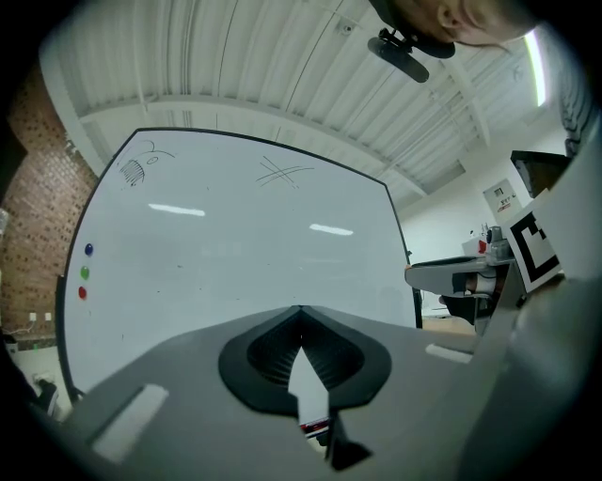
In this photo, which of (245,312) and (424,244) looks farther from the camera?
(424,244)

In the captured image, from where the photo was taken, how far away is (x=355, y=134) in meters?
1.594

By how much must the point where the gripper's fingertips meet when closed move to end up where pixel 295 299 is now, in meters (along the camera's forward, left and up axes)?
(0.207, 0.021, -0.085)

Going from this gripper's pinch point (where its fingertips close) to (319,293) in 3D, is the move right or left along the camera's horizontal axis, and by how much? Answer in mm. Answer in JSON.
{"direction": "right", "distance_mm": 37}

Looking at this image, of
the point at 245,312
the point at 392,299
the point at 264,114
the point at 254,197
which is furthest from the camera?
the point at 264,114

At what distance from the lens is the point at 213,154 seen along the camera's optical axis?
0.354 metres

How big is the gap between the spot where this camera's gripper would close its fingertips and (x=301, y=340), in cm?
3.0

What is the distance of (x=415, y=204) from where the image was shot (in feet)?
9.567

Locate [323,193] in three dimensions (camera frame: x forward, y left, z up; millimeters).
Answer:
(476, -75, 165)

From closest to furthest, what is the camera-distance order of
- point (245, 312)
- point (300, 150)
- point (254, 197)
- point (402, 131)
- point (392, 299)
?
point (245, 312)
point (254, 197)
point (392, 299)
point (300, 150)
point (402, 131)

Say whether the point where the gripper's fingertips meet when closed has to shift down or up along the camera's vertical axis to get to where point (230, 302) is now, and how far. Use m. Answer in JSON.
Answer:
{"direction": "down", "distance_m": 0.074}

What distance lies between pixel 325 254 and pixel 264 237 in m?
0.173

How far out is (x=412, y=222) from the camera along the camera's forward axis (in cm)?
296.9

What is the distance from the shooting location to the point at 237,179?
361 millimetres

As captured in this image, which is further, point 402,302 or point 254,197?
point 402,302

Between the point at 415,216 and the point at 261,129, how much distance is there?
3666 millimetres

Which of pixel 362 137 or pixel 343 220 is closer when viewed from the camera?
pixel 343 220

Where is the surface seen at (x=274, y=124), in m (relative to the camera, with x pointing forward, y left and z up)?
(1.233, 0.286, 1.219)

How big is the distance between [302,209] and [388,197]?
1.772 ft

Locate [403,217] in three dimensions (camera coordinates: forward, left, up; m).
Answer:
(3.192, -2.624, 0.590)

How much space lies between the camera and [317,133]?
139.3 centimetres

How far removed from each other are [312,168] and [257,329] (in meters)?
0.541

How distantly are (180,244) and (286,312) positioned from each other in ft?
0.983

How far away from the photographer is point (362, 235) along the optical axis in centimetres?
48.3

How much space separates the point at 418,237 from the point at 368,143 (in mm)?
2507

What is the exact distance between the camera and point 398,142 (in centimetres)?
159.3

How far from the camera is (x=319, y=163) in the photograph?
526 mm
